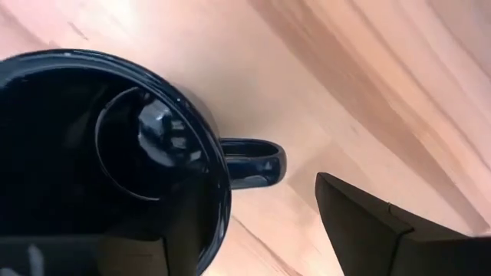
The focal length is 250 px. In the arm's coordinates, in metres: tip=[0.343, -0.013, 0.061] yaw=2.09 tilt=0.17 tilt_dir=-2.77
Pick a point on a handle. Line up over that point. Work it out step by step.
Handle: pixel (253, 162)
Where the gripper would land: (267, 178)
Error right in the picture ≈ -0.006 m
Error up in the picture ≈ 0.007 m
Picture right, in the arm's axes = (cos(yaw), sin(yaw)) = (cos(2.09), sin(2.09)) = (-0.496, 0.868)
Picture up, in the arm's axes = (-sin(yaw), cos(yaw)) = (-0.868, -0.496)
Move = error right × picture right + error up × picture up = -0.006 × (-0.496, 0.868) + 0.007 × (-0.868, -0.496) = (-0.003, -0.009) m
Goal = tip + move = (0.343, -0.013) + (-0.003, -0.009) = (0.340, -0.022) m
Distance to move = √((-0.003)² + (-0.009)²) = 0.009 m
Lined up before moving (within 0.02 m)? 0.009 < 0.02, so yes
